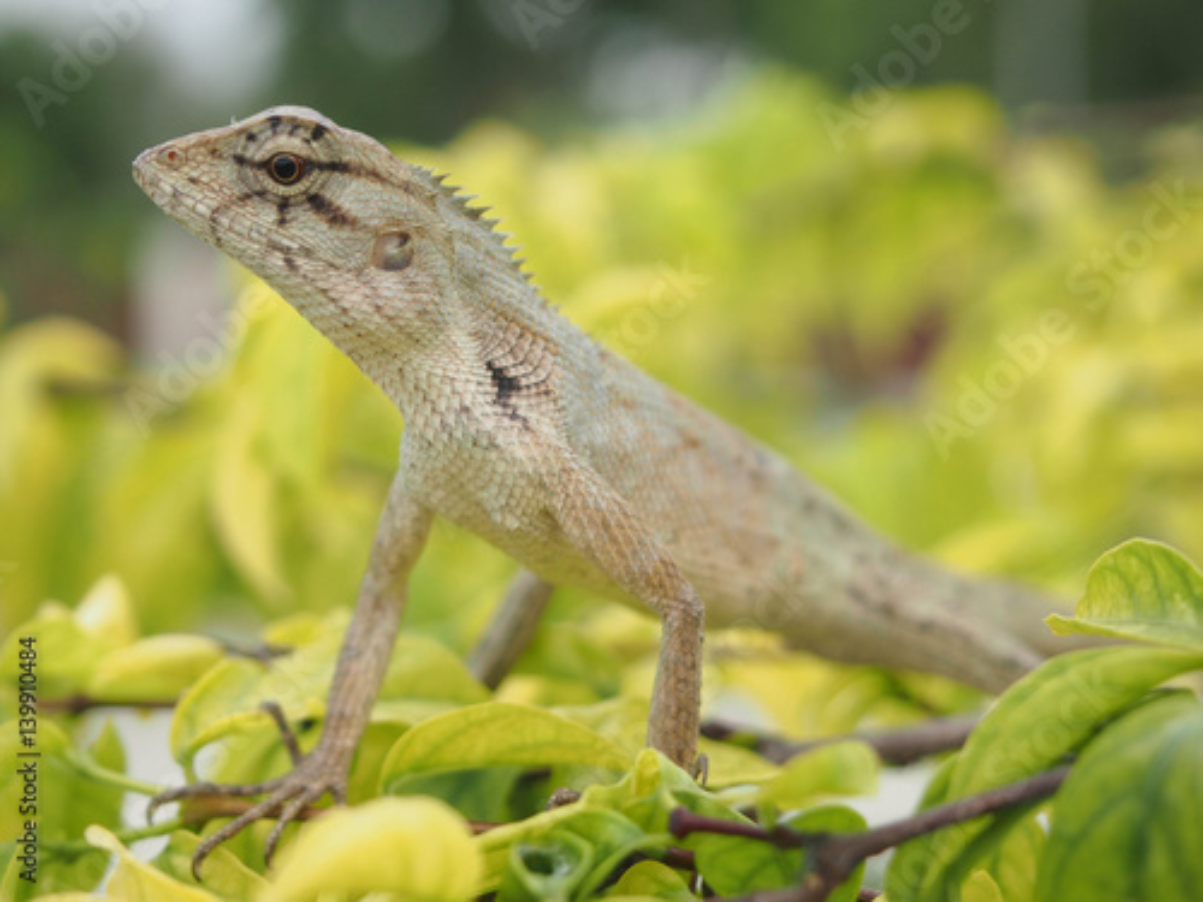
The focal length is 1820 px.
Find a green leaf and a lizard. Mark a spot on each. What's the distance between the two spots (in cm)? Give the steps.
Green leaf: at (499, 742), depth ≈ 13.7 cm
Lizard: at (544, 453), depth ≈ 15.4 cm
Difference across the image ≈ 2.2 cm
Depth difference = 15.4 − 13.7 = 1.7 cm
Distance = √(difference across the image² + depth difference²) = √(2.2² + 1.7²) = 2.8 cm
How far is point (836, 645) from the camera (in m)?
0.198
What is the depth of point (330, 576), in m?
0.223
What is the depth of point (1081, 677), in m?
0.118
